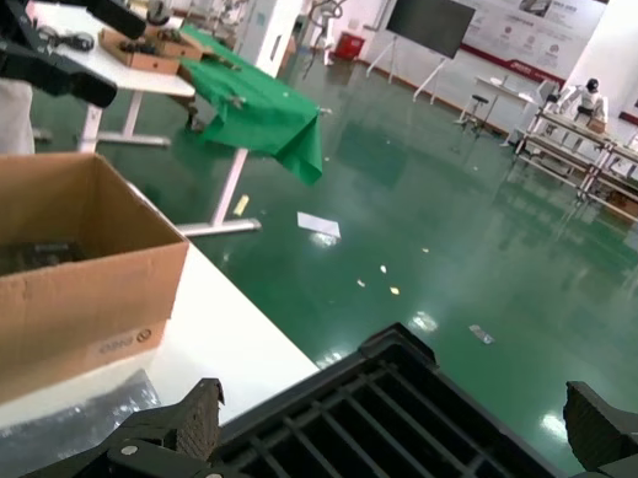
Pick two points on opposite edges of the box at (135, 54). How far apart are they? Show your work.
Physical span ≈ 28.5 cm
Edges: (100, 38), (174, 73)
Apparent span = √((174 - 100)² + (73 - 38)²) = 82 px
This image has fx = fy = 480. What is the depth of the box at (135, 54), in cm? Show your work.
Depth = focal length · physical span / apparent span = 480 · 28.5 / 82 = 166.8 cm
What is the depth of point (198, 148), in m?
3.189
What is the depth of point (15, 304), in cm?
44.2
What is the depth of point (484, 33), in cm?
683.9
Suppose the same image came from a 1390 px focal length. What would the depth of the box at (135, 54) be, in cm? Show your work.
Depth = focal length · physical span / apparent span = 1390 · 28.5 / 82 = 483.1 cm
